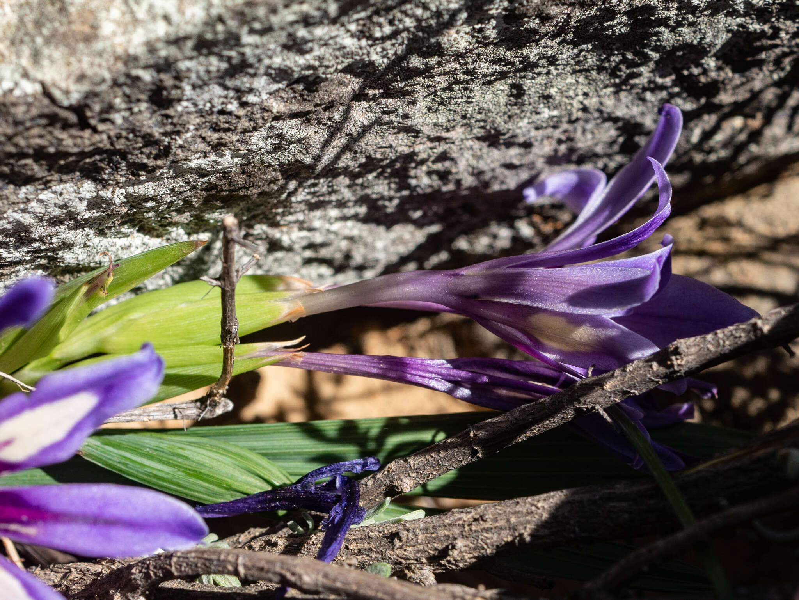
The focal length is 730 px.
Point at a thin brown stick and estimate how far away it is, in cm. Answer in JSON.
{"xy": [228, 303], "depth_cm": 7.8}
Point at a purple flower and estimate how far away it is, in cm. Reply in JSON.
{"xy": [566, 284], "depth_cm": 8.6}
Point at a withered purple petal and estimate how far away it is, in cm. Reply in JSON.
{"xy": [272, 502], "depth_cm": 9.0}
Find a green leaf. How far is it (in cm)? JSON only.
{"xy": [473, 479], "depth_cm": 10.1}
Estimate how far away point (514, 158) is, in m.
0.116
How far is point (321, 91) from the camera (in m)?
0.083
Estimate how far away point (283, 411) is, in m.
0.127
